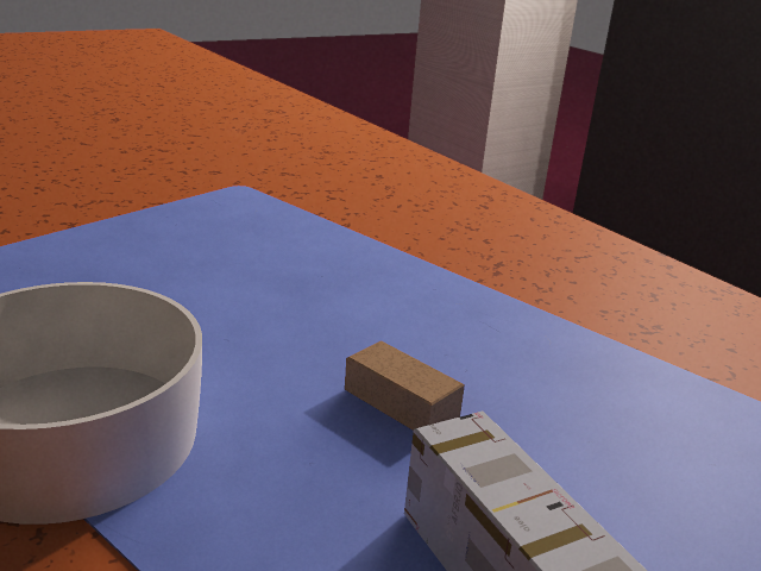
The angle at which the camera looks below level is 26°.
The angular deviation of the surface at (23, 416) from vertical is 90°.
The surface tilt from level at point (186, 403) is 86°.
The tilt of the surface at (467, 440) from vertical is 90°.
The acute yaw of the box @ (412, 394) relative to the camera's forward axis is 50°.
